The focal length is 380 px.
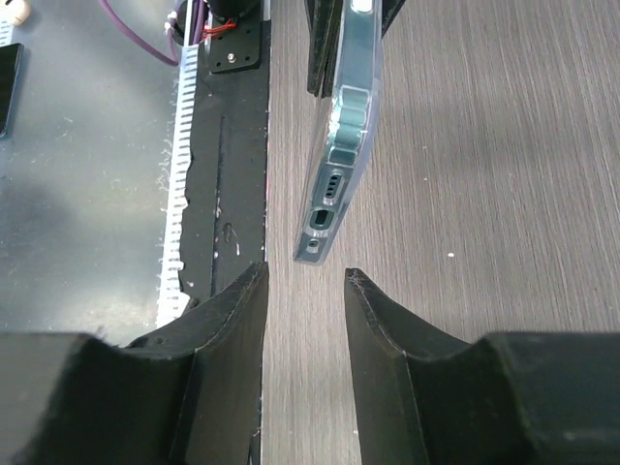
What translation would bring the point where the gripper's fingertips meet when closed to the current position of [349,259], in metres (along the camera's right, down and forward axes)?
(0.041, 0.009, 0.234)

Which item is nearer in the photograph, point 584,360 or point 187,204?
point 584,360

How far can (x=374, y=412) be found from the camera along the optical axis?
0.08 meters

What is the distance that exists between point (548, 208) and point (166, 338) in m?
0.36

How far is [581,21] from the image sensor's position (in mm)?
373

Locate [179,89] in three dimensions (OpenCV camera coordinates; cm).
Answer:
(-17.3, -18.7, 49.5)

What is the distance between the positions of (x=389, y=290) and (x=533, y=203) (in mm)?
154

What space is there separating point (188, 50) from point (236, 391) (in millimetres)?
524

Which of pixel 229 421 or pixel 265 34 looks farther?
pixel 265 34

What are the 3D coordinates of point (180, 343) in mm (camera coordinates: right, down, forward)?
(-26, 22, 74)

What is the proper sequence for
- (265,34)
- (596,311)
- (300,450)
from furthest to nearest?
(265,34) > (300,450) > (596,311)

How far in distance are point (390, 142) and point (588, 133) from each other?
18.1cm

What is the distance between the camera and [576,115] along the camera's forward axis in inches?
13.95

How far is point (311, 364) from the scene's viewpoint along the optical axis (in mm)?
369

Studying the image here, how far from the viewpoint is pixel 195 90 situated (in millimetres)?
486

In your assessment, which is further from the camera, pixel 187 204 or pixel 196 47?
pixel 196 47

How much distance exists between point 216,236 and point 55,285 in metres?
0.23

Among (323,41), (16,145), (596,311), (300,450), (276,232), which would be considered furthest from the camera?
(16,145)

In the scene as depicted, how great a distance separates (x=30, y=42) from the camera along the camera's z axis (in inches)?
23.74

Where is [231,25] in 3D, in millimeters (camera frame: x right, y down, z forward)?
(-102, -263, 479)

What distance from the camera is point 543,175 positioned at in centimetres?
35.0

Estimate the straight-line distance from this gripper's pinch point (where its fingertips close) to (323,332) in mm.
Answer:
238

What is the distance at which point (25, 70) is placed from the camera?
591mm

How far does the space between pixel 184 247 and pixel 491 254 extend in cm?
32.4

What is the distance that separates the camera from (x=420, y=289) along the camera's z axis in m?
0.36

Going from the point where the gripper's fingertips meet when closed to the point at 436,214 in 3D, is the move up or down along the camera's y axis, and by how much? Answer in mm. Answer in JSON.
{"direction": "up", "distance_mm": 35}

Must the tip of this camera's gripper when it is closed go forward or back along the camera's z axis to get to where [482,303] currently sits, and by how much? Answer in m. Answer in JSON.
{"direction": "forward", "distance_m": 0.190}
